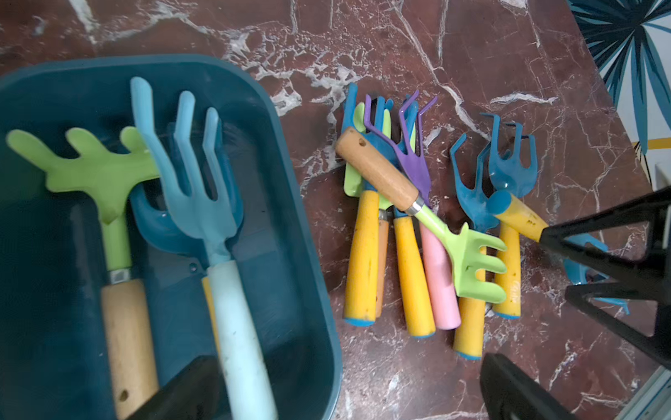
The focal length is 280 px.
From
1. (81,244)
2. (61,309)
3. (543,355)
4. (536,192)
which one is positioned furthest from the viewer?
(536,192)

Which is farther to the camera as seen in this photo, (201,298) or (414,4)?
(414,4)

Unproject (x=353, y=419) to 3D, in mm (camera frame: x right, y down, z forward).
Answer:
(15, 166, 237)

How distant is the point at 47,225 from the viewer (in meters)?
0.188

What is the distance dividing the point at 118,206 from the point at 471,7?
1.496ft

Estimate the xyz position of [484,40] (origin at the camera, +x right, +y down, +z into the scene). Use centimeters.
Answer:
(20.2, -21.5, 36.6)

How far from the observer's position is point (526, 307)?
0.307 meters

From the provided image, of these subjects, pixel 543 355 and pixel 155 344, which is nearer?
pixel 155 344

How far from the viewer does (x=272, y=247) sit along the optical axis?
0.241 m

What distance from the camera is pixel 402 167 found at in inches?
9.52

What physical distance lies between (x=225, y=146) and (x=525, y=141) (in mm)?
363

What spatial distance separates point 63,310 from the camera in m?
0.185

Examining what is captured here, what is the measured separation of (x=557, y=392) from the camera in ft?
0.972

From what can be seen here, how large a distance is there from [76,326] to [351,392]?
0.204 meters

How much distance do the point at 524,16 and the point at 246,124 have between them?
1.449ft

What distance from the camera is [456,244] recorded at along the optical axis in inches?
10.07

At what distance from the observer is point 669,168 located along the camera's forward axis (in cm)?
42.4

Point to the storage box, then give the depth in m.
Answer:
(301,219), 0.187 m
